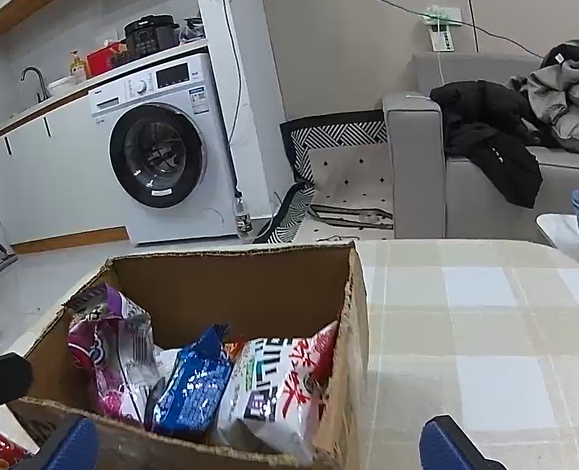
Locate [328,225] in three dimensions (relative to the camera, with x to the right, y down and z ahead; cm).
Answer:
(19.6, -5.0, 197.9)

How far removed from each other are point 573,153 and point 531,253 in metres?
1.397

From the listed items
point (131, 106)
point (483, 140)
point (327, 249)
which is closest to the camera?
point (327, 249)

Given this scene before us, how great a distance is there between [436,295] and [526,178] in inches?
47.12

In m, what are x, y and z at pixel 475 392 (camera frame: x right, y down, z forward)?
(0.156, 0.121, 0.279)

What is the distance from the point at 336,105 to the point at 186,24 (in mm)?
973

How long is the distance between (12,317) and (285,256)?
6.602 feet

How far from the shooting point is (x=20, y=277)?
211.1cm

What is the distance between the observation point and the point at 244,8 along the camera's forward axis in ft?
5.924

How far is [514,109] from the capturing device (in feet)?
4.652

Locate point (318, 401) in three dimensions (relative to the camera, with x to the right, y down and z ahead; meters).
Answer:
(0.016, 0.082, 0.183)

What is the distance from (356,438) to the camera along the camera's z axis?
206mm

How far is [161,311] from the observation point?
1.098 feet

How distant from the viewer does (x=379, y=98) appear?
7.145 feet

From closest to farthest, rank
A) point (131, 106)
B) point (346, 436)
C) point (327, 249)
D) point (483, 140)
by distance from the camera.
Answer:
point (346, 436) → point (327, 249) → point (483, 140) → point (131, 106)

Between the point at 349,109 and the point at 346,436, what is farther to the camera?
the point at 349,109

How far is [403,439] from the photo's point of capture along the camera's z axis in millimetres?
249

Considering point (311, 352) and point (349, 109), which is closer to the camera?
point (311, 352)

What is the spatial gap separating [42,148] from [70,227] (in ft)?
1.864

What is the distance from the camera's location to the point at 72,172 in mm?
2111

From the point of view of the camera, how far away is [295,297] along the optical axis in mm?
302

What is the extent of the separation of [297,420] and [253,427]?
0.023 metres
